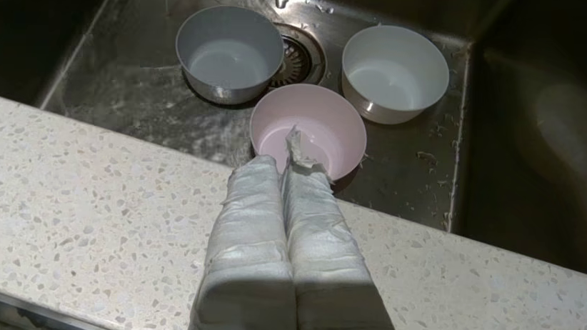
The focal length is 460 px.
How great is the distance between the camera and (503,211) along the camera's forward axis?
1.433 ft

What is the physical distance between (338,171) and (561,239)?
0.23m

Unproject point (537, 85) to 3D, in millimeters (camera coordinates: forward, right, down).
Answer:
(462, 222, -72)

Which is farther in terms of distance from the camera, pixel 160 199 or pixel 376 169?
pixel 376 169

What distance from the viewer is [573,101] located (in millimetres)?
396

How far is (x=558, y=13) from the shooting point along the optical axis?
1.546 ft

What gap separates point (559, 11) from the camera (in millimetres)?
469

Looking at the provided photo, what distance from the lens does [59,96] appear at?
51.6 cm

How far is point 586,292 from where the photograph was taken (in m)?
0.24

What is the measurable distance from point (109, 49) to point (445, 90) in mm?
423

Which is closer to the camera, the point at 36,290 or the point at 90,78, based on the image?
the point at 36,290

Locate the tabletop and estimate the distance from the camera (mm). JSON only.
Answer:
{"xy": [10, 178], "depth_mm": 210}

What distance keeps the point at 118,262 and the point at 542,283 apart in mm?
203

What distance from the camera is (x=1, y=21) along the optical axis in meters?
0.42

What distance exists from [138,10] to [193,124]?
0.19 m

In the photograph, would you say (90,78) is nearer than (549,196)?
No

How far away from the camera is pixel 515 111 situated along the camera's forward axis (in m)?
0.49

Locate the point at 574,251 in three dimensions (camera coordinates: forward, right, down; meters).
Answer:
(0.326, 0.184, 0.058)
